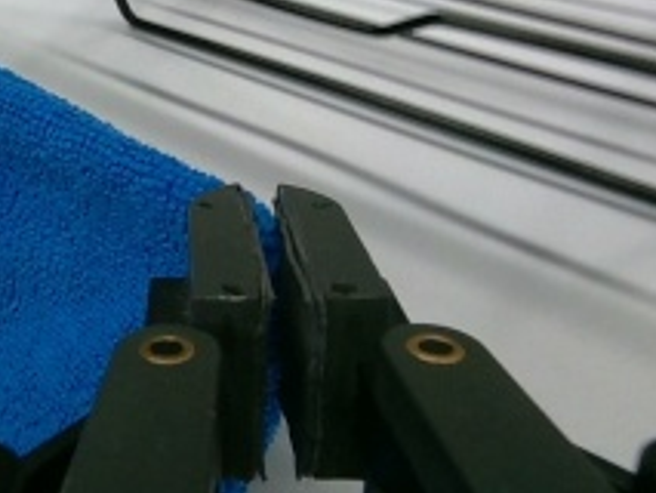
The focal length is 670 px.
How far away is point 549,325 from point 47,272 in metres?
0.116

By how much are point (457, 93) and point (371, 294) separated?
0.146 metres

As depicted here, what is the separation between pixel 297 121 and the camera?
0.211 meters

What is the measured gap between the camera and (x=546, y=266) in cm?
17.6

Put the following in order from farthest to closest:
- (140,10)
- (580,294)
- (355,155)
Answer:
1. (140,10)
2. (355,155)
3. (580,294)

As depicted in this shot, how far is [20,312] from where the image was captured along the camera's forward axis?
14.8 cm

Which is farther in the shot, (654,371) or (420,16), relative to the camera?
(420,16)

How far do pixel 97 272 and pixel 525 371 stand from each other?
0.098 meters

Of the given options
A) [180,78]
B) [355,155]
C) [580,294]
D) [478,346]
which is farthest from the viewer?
[180,78]

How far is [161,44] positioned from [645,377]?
182mm

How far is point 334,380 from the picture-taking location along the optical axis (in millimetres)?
79

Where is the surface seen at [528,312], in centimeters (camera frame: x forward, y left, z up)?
(17.0, -4.6, -1.5)

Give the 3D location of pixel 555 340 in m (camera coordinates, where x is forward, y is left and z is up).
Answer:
(0.166, -0.050, -0.021)

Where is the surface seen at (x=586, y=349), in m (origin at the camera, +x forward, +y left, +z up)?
(0.165, -0.056, -0.022)

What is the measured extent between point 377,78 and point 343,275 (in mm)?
148

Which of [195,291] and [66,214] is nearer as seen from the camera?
[195,291]

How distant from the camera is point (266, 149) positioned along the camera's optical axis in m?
0.207

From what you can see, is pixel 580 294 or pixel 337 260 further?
pixel 580 294

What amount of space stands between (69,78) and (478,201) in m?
0.152

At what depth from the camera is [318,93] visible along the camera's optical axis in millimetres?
217

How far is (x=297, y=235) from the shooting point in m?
0.093

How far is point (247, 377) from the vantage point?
0.078 m

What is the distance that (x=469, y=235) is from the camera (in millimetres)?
183
